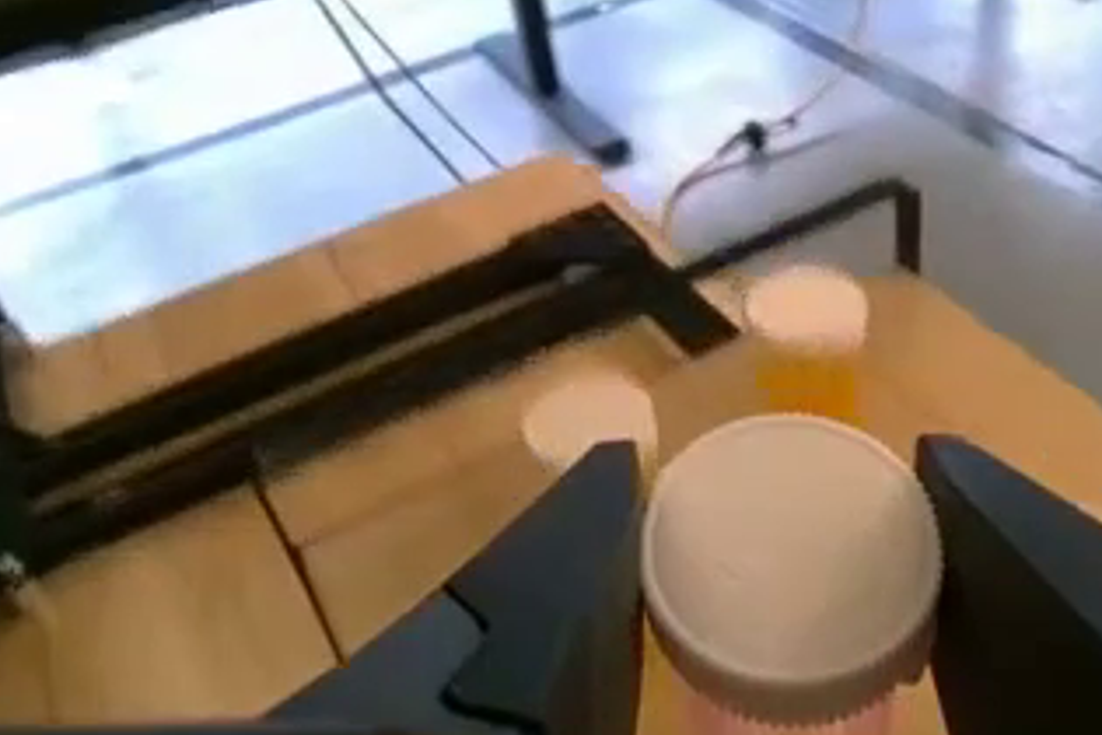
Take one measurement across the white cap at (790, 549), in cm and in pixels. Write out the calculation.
Actual span ≈ 2.6 cm
Endpoints: (790, 414), (790, 719)
Span in the image = 719 - 414 = 305 px
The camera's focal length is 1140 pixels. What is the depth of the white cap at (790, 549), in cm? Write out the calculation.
Depth = focal length × actual span / span in the image = 1140 × 2.6 / 305 = 9.7 cm
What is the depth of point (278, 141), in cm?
271.1
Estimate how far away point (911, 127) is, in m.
2.446
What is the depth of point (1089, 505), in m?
0.275
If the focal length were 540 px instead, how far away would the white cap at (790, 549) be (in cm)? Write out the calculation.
Depth = focal length × actual span / span in the image = 540 × 2.6 / 305 = 4.6 cm
